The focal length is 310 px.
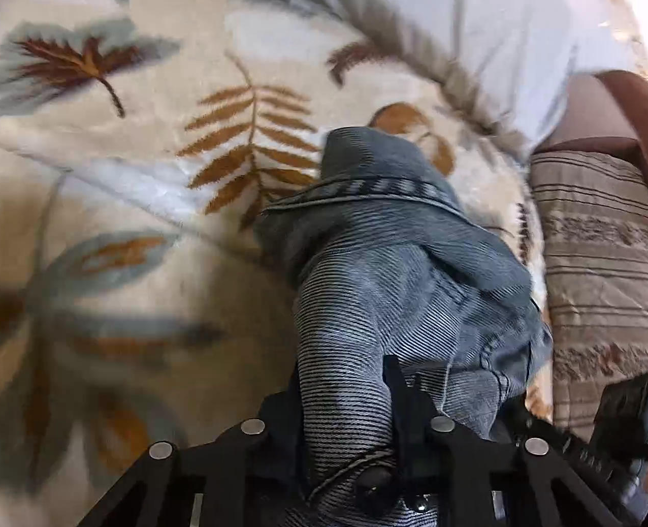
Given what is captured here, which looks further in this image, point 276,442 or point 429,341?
point 429,341

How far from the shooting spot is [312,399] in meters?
0.084

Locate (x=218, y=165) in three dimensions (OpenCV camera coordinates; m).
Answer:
(-0.056, -0.052, 0.153)

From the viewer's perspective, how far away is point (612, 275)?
1.243 ft

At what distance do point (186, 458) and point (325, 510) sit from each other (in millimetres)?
41

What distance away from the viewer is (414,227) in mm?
111

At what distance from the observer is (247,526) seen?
0.145 ft

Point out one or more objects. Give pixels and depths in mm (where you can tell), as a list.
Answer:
- striped beige cushion (601, 254): 404 mm
- cream blanket (113, 152)
- pants (392, 264): 107 mm

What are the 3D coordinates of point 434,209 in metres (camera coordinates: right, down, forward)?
(0.043, -0.021, 0.115)

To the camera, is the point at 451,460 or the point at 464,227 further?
the point at 464,227

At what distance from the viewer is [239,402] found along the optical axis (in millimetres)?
131

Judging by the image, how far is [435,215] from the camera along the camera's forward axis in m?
0.115

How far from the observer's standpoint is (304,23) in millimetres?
189

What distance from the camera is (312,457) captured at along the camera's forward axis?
76 millimetres

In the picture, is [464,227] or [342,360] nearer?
[342,360]

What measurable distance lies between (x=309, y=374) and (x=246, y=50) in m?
0.178

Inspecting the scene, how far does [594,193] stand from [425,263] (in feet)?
2.073

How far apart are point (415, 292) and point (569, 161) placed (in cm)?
70.0
